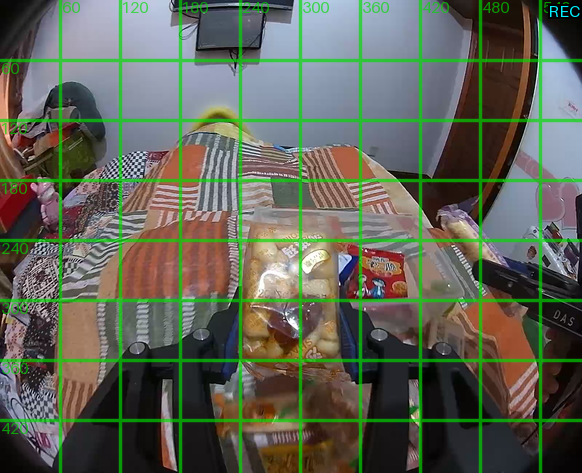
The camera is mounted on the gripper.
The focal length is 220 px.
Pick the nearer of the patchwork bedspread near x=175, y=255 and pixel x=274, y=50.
patchwork bedspread near x=175, y=255
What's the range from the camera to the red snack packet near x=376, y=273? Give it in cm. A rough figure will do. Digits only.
28
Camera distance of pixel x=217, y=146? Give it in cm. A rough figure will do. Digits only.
66
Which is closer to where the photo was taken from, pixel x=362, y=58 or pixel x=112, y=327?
pixel x=112, y=327
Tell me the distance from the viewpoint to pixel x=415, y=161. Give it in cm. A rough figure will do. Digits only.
199
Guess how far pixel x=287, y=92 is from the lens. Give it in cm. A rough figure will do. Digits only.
130
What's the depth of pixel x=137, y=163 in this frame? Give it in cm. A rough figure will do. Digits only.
74
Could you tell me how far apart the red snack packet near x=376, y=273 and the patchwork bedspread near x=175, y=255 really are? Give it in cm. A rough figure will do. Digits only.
28
